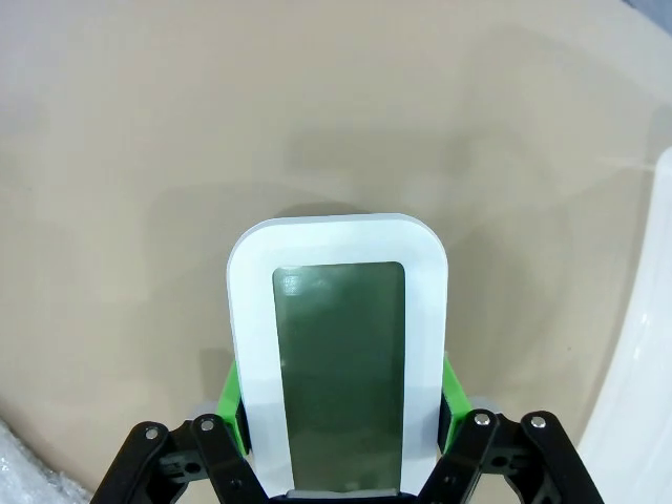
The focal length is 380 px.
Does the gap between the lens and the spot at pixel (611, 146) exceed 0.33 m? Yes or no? no
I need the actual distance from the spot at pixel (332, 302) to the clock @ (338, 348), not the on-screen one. ~0.014 m
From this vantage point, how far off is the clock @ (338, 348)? ~0.114 m
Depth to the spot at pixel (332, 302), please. ~0.112 m
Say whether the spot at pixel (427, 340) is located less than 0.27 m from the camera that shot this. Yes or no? yes
